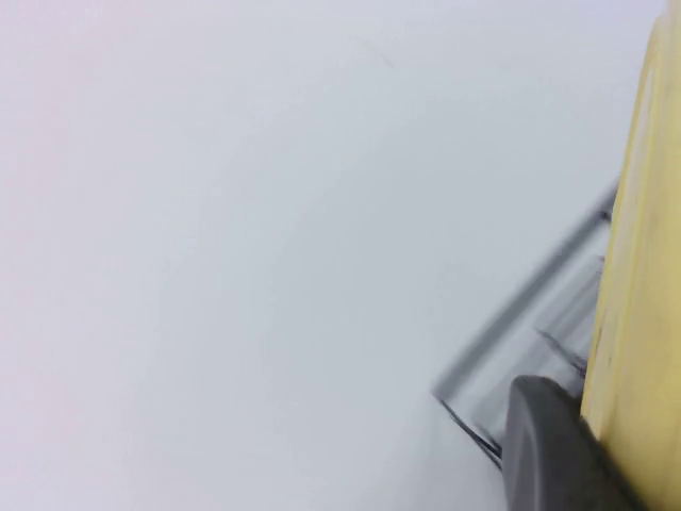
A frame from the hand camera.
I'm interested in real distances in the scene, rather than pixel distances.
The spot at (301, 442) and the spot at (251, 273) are sixteen centimetres apart.
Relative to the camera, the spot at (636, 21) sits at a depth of fifty-four centimetres.
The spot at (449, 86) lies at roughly fifty-one centimetres from the camera.
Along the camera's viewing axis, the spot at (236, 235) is forty-nine centimetres out.
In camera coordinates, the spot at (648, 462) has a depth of ten centimetres.
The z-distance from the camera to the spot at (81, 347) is forty-eight centimetres.
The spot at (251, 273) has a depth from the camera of fifty centimetres.
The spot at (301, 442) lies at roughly fifty-six centimetres from the camera.
